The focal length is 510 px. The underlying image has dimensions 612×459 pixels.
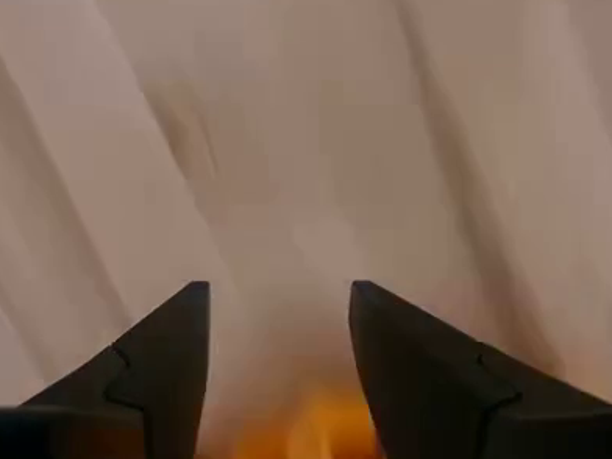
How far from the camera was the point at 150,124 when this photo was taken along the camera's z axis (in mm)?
171

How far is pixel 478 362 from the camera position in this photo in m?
0.075

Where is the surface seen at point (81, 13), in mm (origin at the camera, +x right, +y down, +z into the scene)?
(-75, -73, 160)

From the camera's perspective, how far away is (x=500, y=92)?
0.572ft

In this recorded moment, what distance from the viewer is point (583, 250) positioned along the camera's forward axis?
19.0 cm

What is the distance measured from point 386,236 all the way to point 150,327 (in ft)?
0.389

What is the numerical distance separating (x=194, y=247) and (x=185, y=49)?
0.069 metres

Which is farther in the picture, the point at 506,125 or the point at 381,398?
the point at 506,125

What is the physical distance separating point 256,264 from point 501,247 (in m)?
0.086

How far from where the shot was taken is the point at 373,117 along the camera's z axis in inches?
6.86

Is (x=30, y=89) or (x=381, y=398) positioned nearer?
(x=381, y=398)

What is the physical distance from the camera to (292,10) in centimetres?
16.4

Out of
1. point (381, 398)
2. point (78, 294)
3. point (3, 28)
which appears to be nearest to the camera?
point (381, 398)

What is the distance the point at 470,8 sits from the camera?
0.167 meters

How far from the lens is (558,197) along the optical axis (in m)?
0.184

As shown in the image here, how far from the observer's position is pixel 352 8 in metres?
0.165

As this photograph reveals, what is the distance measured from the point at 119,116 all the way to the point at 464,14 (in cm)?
11.9

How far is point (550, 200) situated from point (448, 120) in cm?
4.5

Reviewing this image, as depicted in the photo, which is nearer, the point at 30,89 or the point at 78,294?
the point at 30,89

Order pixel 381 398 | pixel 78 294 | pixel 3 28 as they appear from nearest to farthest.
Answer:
pixel 381 398 → pixel 3 28 → pixel 78 294

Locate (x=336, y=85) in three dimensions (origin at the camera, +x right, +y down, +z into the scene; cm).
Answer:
(1.0, -4.8, 17.1)

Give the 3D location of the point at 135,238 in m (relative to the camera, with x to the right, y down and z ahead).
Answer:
(-0.063, 0.003, 0.181)

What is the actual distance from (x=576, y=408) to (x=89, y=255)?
163 mm
